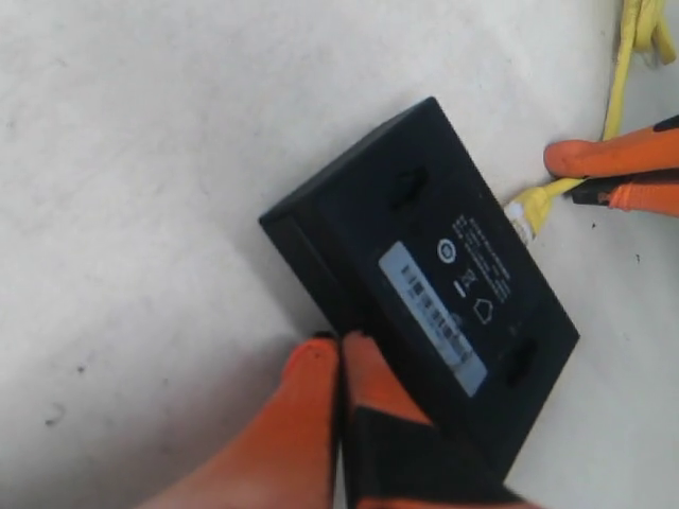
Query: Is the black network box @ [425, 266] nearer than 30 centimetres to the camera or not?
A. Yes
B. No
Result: A. Yes
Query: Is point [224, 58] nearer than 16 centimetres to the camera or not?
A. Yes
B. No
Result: A. Yes
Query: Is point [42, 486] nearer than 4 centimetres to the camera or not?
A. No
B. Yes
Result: A. No
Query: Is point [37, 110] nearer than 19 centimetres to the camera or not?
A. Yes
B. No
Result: A. Yes
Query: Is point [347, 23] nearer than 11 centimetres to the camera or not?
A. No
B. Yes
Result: A. No
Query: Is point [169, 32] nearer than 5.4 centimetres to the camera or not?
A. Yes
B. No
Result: B. No
